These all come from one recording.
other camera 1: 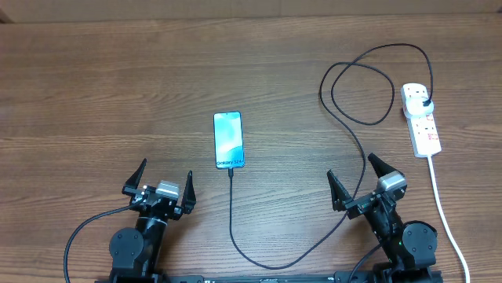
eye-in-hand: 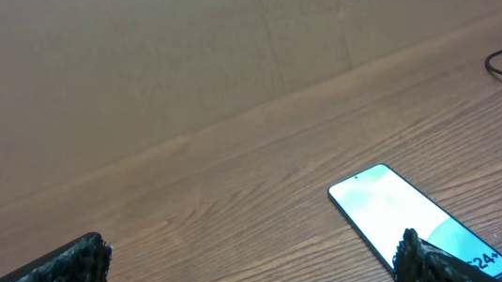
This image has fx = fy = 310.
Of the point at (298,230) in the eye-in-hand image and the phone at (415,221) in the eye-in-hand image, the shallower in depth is the phone at (415,221) in the eye-in-hand image.
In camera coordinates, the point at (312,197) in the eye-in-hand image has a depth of 353 millimeters.
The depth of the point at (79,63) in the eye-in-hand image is 544 millimeters.
